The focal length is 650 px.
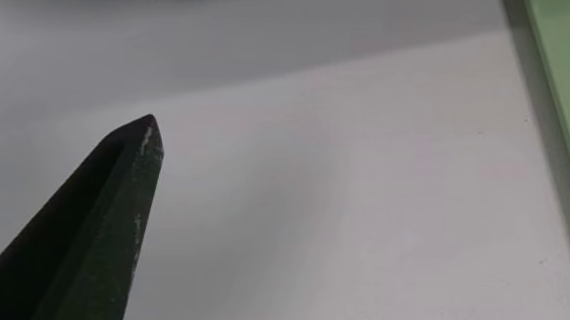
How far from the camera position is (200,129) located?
0.295m

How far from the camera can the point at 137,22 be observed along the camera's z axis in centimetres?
31.3

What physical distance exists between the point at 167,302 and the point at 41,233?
191 millimetres

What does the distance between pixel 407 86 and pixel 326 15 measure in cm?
5.2

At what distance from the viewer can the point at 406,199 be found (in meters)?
0.274

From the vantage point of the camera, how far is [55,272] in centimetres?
8.6

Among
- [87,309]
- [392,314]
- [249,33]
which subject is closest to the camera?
[87,309]

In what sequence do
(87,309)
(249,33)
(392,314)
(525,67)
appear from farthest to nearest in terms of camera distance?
1. (249,33)
2. (525,67)
3. (392,314)
4. (87,309)

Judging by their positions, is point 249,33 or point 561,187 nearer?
point 561,187

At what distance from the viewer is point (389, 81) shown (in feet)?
0.949

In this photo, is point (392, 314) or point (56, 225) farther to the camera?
point (392, 314)

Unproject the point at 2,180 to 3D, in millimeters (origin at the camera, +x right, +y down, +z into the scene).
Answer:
(-125, 9, 301)

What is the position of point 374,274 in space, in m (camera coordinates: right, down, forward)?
(0.038, 0.048, 0.268)

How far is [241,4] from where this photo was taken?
0.309 meters

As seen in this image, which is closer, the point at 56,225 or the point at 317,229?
the point at 56,225

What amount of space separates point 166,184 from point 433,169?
0.383ft

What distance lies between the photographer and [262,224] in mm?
280

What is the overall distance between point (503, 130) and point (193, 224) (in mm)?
141

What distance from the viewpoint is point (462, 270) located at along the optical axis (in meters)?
0.264

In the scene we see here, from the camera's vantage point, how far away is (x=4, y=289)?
83 mm

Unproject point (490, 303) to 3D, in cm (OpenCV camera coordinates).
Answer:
(8.4, 5.9, 25.8)

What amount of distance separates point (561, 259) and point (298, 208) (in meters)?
0.113
